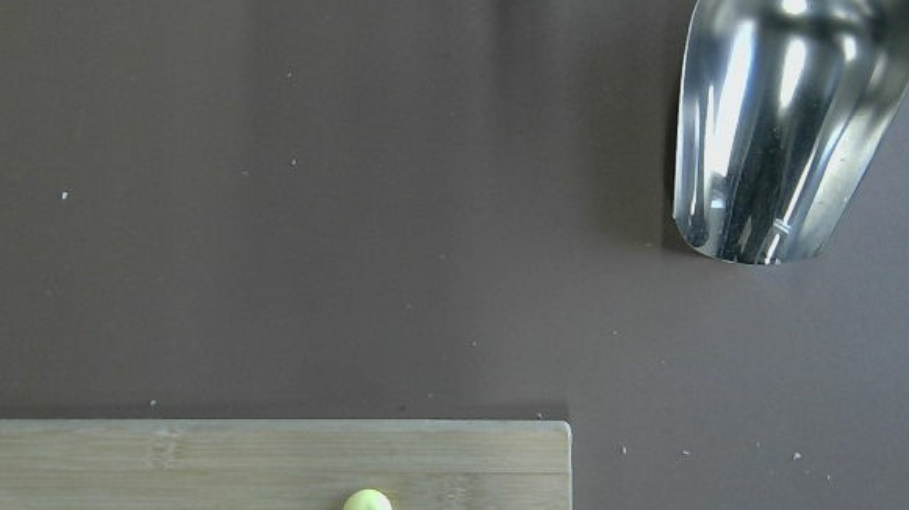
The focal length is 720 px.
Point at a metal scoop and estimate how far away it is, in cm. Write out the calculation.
Pixel: (804, 30)
Edges: (694, 12), (898, 100)
Span in pixels = √((898 - 694)² + (100 - 12)²) = 222 px
Physical span ≈ 9.5 cm
Depth = focal length × physical span / span in pixels = 720 × 9.5 / 222 = 30.8 cm
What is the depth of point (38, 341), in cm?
35.1
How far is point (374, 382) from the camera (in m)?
0.346
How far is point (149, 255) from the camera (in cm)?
35.1
